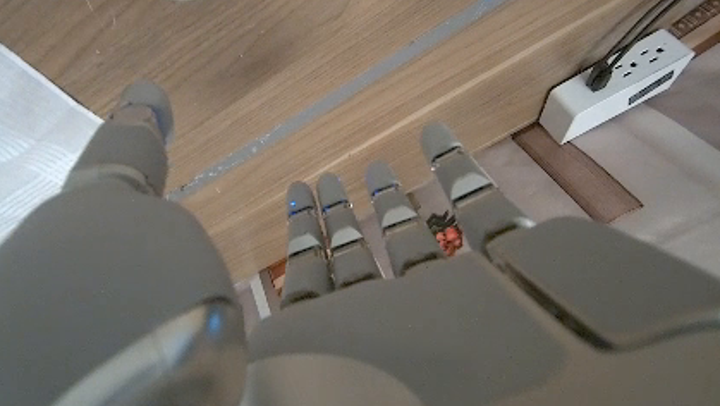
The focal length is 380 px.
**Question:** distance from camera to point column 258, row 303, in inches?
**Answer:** approximately 22.7 in

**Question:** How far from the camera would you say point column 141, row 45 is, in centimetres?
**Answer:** approximately 21.8 cm

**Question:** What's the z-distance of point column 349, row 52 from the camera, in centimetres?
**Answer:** approximately 31.8 cm

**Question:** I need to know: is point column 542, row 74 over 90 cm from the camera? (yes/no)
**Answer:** no

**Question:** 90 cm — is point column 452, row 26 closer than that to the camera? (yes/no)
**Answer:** yes

